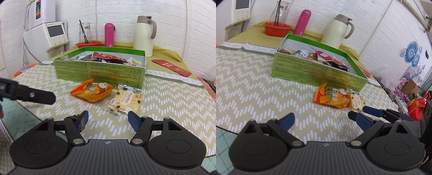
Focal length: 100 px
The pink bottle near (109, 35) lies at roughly 0.599 m from the camera.
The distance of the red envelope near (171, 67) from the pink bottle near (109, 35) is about 0.430 m.
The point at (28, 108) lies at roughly 0.193 m from the camera.
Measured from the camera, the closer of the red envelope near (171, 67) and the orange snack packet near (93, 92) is the orange snack packet.
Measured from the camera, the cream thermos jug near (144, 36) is 0.503 m away.
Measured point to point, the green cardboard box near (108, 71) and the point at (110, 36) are 0.470 m apart.
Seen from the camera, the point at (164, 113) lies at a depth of 0.187 m.
